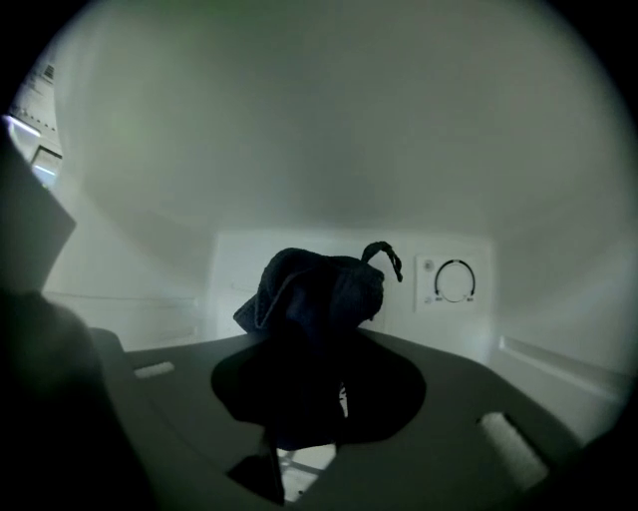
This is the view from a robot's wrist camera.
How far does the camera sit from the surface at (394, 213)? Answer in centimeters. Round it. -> Depth: 10 cm.
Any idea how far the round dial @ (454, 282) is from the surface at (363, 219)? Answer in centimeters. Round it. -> About 10 cm apart.
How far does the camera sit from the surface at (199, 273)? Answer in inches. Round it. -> It's about 7 in away.
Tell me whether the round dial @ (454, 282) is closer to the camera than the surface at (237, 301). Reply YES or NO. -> YES
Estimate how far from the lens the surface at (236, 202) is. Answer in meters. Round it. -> Around 0.10 m.
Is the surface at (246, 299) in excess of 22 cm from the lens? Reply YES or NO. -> NO
